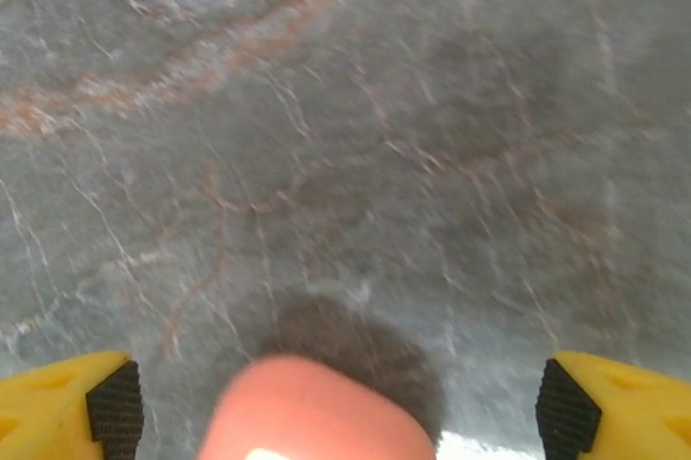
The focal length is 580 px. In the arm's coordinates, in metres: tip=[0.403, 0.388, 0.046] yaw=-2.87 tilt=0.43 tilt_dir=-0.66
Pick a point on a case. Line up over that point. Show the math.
Case: pixel (309, 447)
Spot straight below the gripper: (369, 323)
Error right in the picture: about -0.006 m
Error up in the picture: about -0.016 m
Picture right, in the arm's axes = (cos(yaw), sin(yaw)) = (cos(-2.87), sin(-2.87)) = (-0.963, -0.268)
Picture up, in the arm's axes = (-sin(yaw), cos(yaw)) = (0.268, -0.963)
Move = error right * picture right + error up * picture up = -0.006 * (-0.963, -0.268) + (-0.016) * (0.268, -0.963) = (0.001, 0.017) m
New position = tip + move = (0.403, 0.388) + (0.001, 0.017) = (0.404, 0.405) m
Distance to move = sqrt(0.001^2 + 0.017^2) = 0.017 m
Lined up before moving (within 0.02 m)? 0.017 < 0.02, so yes
